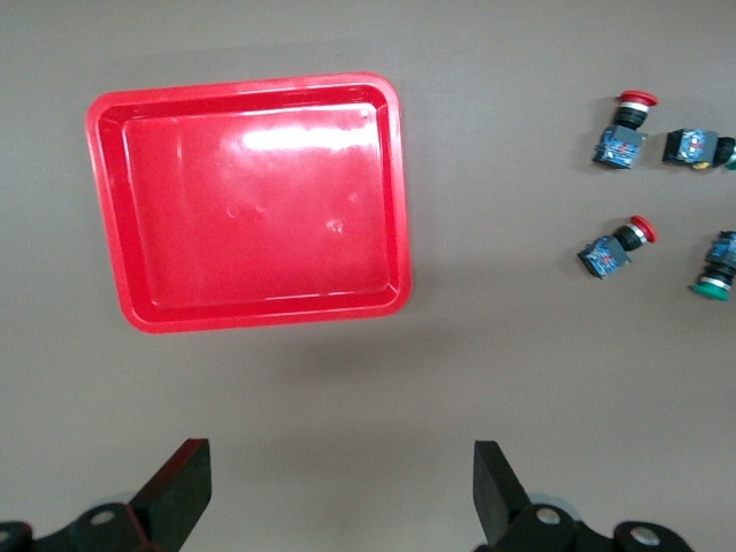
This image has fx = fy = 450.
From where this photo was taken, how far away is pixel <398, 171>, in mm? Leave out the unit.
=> 482
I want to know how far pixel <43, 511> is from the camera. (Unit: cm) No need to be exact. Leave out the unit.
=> 59
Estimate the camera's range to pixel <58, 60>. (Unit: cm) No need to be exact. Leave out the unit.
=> 48
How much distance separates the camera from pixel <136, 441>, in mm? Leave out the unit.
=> 568
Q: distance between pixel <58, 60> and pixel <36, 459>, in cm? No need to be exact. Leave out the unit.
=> 49
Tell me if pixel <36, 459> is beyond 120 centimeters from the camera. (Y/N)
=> N
